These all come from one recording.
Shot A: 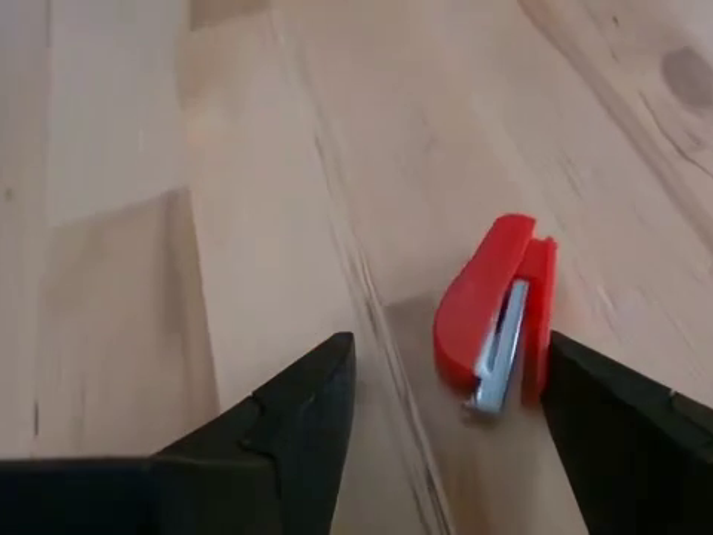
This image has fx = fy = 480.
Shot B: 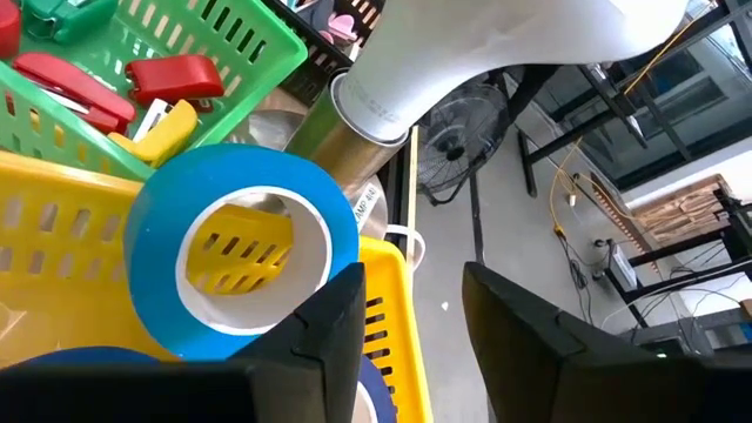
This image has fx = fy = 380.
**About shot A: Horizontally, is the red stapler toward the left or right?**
right

